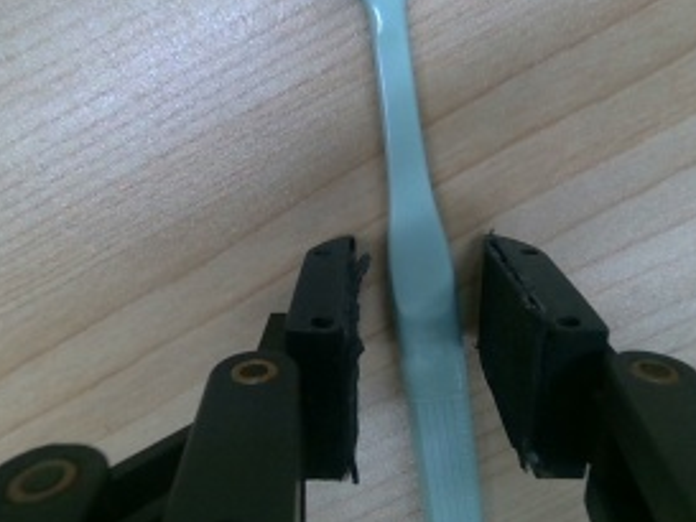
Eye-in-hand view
If I drew a straight line from the toothbrush at (416, 253) to pixel (447, 360), how long would it be, in inches?
0.8 in
Find the distance between pixel (559, 314) and the camera. (Unit: inches)
2.7 in
Say how far pixel (348, 113) is from pixel (439, 497). (Unit: inches)
3.2 in
From the camera's point of view, is the toothbrush at (416, 253) or pixel (439, 497) farther away?
pixel (439, 497)
Please tell me the depth of pixel (289, 240) as seen from the camera. (Unit: inches)
4.2 in
What is the true 3D distance from pixel (536, 243) to pixel (289, 240), in inches?
1.9 in
What is the distance between the camera and pixel (536, 243), in inches?
4.2 in
